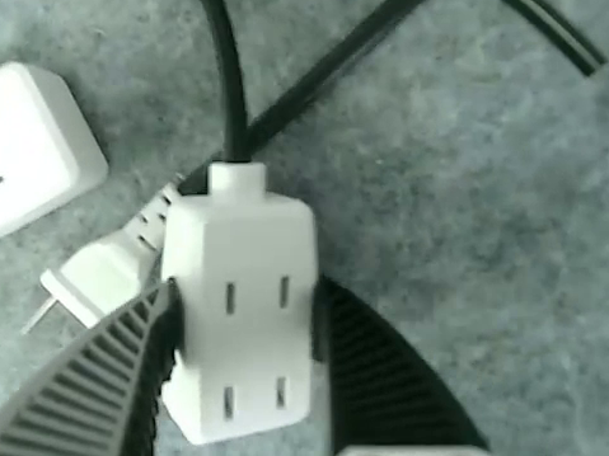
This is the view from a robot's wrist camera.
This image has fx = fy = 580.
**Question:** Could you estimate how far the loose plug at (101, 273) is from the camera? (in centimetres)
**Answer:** 12.6

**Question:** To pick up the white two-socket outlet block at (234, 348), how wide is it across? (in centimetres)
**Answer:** 2.5

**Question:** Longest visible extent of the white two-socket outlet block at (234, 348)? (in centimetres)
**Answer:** 5.1

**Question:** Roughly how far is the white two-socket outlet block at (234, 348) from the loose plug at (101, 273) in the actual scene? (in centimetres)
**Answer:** 3.7

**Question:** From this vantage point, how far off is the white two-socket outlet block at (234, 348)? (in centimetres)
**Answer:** 10.7

